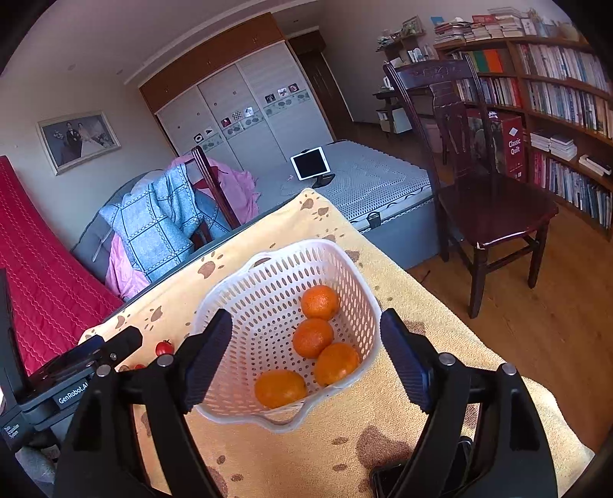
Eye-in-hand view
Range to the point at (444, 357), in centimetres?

Close to 7.0 cm.

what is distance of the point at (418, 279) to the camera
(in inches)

I'd estimate 42.2 in.

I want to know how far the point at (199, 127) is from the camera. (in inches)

I'd estimate 121.5 in.

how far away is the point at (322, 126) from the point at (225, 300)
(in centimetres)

Estimated: 371.5 cm.

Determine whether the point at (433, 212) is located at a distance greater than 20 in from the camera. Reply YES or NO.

YES

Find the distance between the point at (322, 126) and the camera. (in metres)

Roughly 3.346 m from the viewpoint.

